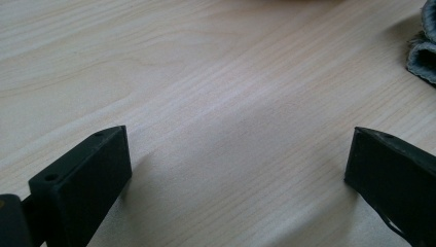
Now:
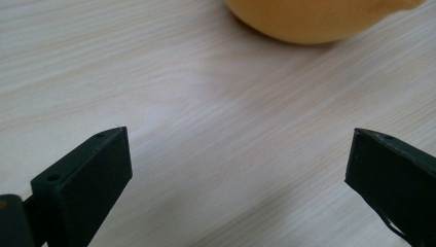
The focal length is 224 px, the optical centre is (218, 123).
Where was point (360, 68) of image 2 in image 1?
[387, 14]
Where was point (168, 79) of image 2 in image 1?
[162, 42]
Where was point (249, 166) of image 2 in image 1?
[262, 128]
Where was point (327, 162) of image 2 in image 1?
[358, 118]
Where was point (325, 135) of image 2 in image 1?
[352, 89]
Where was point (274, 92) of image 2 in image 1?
[285, 46]
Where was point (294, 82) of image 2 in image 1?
[309, 35]
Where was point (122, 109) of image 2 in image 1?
[111, 75]
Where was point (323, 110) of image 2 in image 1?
[346, 62]
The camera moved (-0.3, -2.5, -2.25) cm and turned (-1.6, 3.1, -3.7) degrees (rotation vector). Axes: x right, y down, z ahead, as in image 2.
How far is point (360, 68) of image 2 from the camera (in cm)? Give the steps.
Match in image 1: (387, 14)
Lens distortion: small
Corrected for the turn = (387, 14) rotated by (1.6, -3.1, 3.7) degrees = (377, 21)
Parallax in y = 21 - 68 = -47 px
Pixels from centre = 21 - 123 = -102 px
Depth = (focal length * move down - pixels from centre * move ahead) / parallax = (224 * (-2.5) - (-102) * (-2.25)) / (-47) = (-560 - 229.5) / (-47) = -789.5 / (-47) = 16.8 cm
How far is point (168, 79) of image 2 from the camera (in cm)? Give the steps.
Match in image 1: (162, 42)
Lens distortion: small
Corrected for the turn = (162, 42) rotated by (1.6, -3.1, 3.7) degrees = (154, 30)
Parallax in y = 30 - 79 = -49 px
Pixels from centre = 30 - 123 = -93 px
Depth = (focal length * move down - pixels from centre * move ahead) / parallax = (224 * (-2.5) - (-93) * (-2.25)) / (-49) = (-560 - 209.25) / (-49) = -769.25 / (-49) = 15.7 cm
